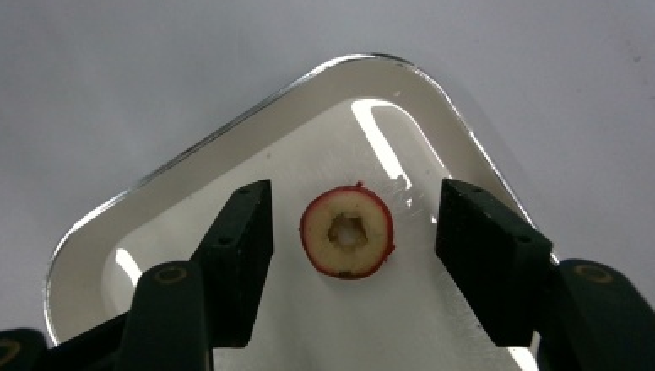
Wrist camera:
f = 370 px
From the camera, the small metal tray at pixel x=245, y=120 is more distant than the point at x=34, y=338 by 6.5cm.
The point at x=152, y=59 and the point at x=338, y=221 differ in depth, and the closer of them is the point at x=338, y=221.
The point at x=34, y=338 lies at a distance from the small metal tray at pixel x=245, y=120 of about 8.0cm.
